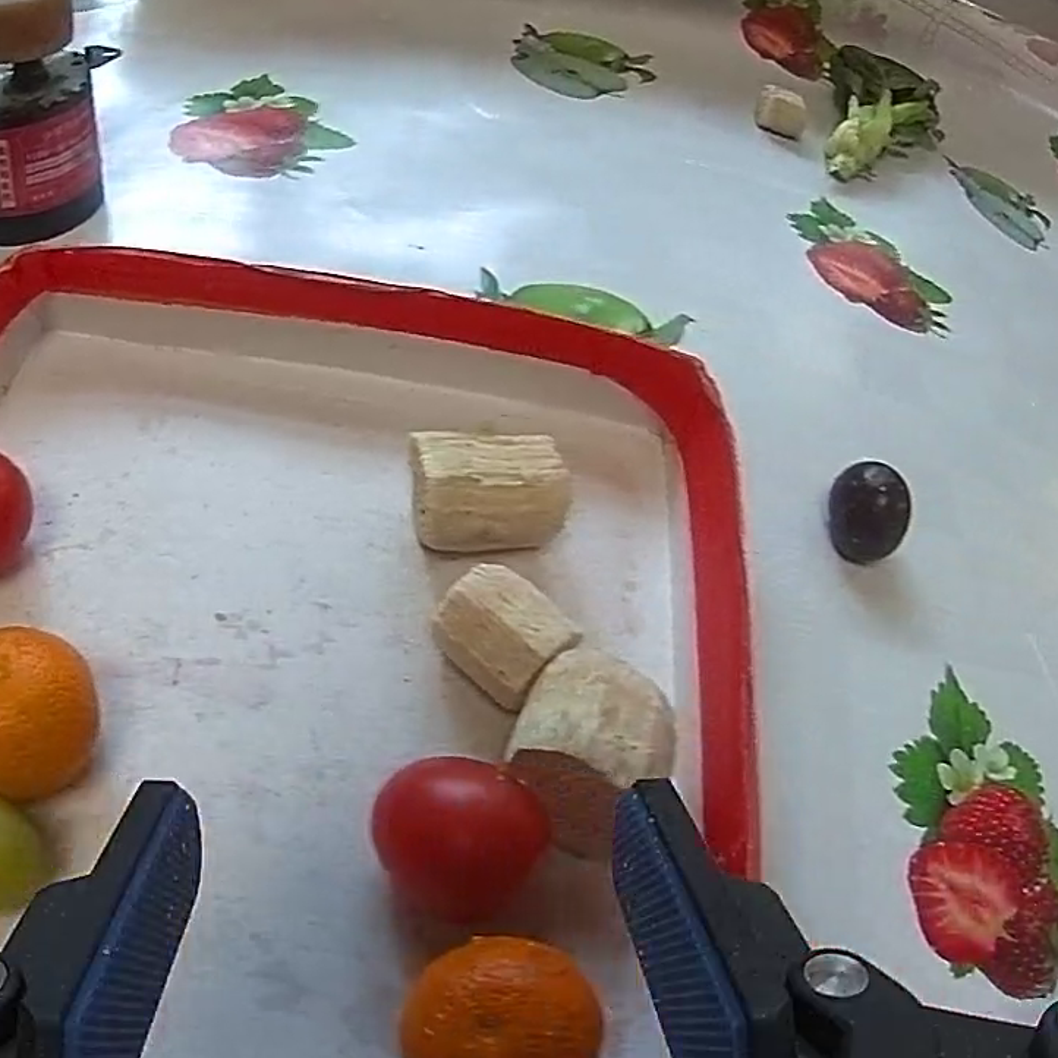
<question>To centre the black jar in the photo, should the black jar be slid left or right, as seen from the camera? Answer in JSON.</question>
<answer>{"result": "right"}</answer>
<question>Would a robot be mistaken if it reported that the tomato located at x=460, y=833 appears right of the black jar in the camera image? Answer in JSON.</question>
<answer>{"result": "no"}</answer>
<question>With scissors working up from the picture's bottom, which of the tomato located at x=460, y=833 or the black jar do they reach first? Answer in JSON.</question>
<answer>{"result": "the tomato"}</answer>
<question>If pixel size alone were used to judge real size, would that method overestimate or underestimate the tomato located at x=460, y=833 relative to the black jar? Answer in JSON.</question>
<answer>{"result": "overestimate"}</answer>
